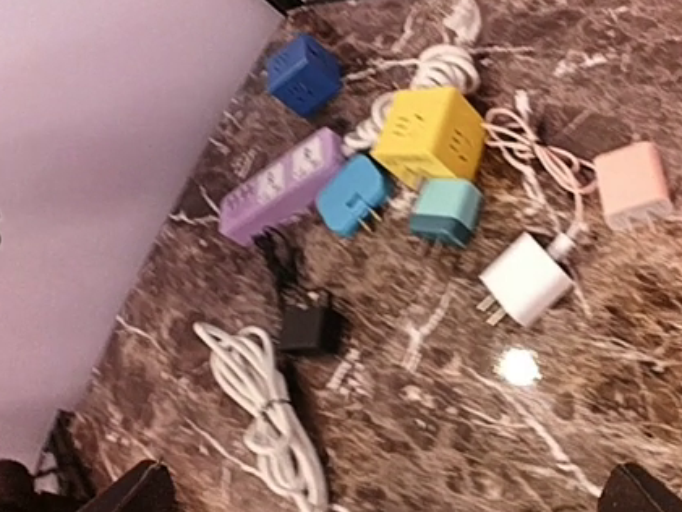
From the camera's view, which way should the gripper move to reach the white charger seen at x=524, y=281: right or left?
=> right
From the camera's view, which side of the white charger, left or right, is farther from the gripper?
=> right
